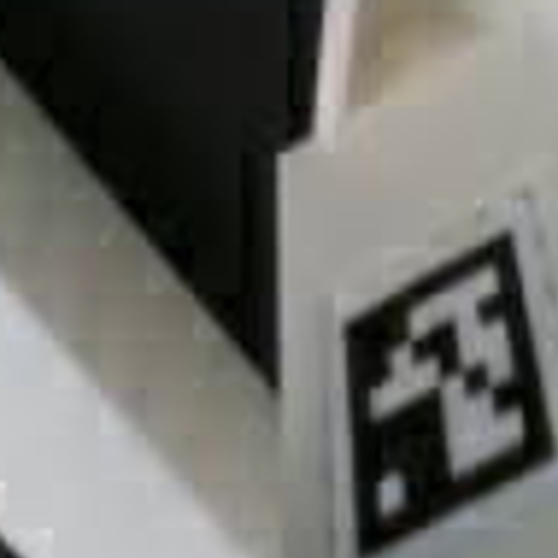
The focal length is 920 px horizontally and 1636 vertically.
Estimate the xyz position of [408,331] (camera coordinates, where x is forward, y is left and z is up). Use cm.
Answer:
(9.7, -1.4, -0.3)

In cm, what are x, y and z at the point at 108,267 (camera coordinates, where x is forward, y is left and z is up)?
(15.0, 2.7, 0.1)

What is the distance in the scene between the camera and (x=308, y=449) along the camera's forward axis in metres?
0.096

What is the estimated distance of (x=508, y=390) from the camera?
3.46 inches

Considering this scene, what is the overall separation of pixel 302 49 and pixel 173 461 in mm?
43

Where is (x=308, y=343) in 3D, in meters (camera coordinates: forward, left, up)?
(0.103, -0.003, -0.004)

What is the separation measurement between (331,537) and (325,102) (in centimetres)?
4.0

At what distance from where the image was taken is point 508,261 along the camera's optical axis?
0.313 ft

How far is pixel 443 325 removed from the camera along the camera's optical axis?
0.313ft

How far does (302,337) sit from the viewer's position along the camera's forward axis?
0.104 m

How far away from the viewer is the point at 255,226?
161 mm

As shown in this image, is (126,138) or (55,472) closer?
(55,472)

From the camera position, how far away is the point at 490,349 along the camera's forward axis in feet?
0.299

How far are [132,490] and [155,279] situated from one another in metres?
0.026

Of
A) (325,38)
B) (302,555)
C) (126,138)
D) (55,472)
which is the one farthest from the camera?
(126,138)

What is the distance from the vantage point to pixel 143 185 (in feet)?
0.527

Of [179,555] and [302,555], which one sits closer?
[302,555]

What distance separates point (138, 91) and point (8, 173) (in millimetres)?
23

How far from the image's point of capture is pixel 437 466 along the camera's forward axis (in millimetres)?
87

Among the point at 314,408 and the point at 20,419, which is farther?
the point at 20,419

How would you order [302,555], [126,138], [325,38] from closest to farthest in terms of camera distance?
[302,555] → [325,38] → [126,138]
